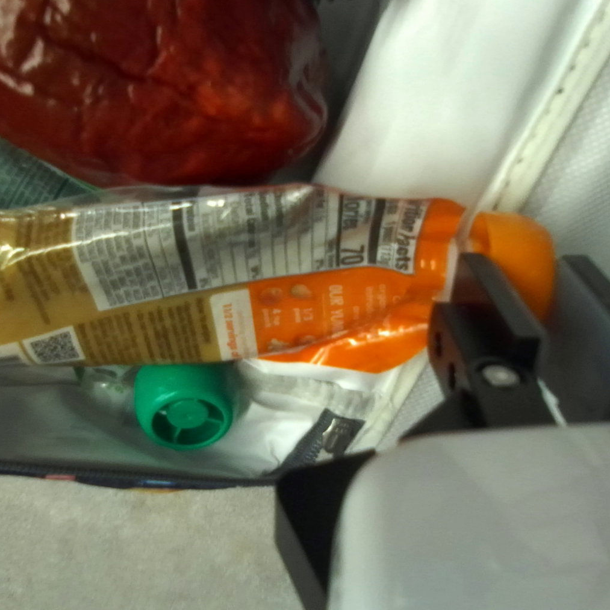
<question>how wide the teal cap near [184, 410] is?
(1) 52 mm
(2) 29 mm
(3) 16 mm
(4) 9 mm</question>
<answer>2</answer>
